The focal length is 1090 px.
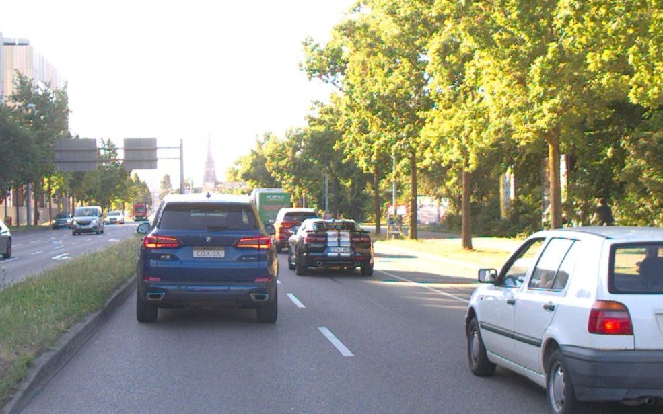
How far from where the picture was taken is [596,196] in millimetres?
42108

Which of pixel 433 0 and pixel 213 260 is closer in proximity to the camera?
pixel 213 260

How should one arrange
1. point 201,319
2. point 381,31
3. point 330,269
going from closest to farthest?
1. point 201,319
2. point 330,269
3. point 381,31

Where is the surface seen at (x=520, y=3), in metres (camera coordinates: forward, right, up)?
(25.85, 4.40, 4.53)

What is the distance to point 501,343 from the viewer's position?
9.78 metres

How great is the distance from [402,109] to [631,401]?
39.6m

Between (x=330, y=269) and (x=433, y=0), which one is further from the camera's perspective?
(x=330, y=269)

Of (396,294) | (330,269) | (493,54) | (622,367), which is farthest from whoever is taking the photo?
(330,269)

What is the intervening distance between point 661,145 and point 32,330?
95.5ft

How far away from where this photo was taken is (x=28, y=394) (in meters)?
8.62

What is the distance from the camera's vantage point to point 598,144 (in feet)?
146

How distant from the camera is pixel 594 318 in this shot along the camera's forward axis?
7635 mm

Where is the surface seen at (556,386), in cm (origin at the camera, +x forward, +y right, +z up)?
(850, 171, -131)

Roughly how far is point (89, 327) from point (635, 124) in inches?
1249

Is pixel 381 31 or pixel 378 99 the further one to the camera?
pixel 378 99

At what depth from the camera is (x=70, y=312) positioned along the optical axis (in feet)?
45.2

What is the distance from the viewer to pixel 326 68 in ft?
160

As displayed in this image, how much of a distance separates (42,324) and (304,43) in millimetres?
40043

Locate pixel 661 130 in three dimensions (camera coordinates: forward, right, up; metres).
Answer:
(37.05, 10.89, 2.42)

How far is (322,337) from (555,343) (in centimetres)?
562

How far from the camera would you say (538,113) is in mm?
26001

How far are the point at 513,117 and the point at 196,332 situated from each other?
1487 centimetres

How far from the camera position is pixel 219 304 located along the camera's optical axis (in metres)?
14.0
